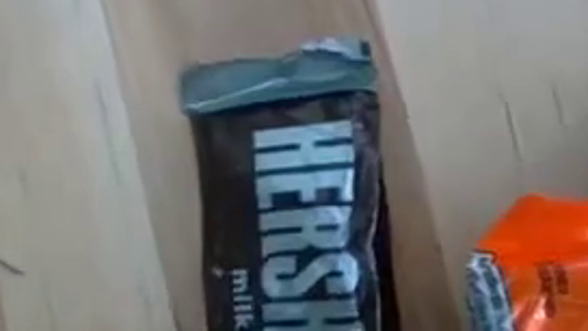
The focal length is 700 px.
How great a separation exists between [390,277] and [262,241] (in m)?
0.019

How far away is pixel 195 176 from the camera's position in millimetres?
113

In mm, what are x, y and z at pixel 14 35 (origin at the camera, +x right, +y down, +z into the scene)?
(-47, -21, 116)

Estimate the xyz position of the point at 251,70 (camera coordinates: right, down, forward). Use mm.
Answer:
(-6, -14, 105)

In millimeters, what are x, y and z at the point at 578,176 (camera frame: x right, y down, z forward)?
(44, 2, 113)

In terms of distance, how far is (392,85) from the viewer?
116 mm

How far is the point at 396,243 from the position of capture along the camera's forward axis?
111mm

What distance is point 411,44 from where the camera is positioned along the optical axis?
0.117m

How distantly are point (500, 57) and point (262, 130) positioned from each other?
0.042 meters

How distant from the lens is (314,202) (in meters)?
0.099

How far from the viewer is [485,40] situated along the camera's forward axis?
0.384ft

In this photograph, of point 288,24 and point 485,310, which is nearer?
point 485,310

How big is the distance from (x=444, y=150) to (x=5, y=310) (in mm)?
75

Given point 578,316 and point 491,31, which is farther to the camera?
point 491,31

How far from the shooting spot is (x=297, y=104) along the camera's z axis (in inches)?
4.03

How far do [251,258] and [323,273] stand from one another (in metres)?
0.010

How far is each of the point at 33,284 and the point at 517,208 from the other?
0.075m

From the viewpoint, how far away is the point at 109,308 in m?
0.109

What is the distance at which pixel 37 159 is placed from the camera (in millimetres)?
113

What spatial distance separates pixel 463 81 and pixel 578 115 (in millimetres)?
19

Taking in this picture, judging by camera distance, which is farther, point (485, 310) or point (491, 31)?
point (491, 31)
